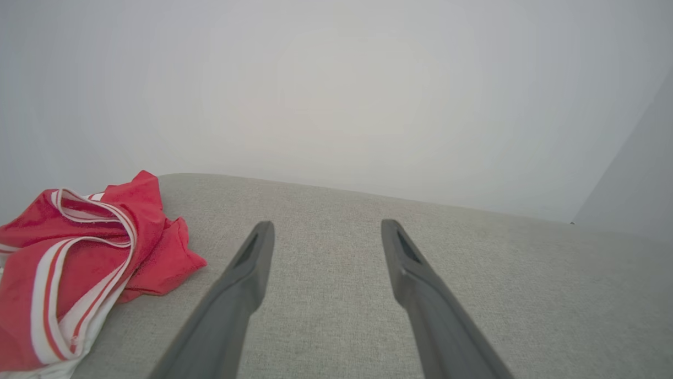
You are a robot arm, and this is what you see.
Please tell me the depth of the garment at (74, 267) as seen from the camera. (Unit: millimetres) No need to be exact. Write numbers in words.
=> one hundred ninety-six millimetres
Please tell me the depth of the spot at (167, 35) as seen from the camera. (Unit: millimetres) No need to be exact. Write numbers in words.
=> four hundred sixty-five millimetres
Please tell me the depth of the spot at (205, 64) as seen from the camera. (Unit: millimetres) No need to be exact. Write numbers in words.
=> four hundred ninety-seven millimetres
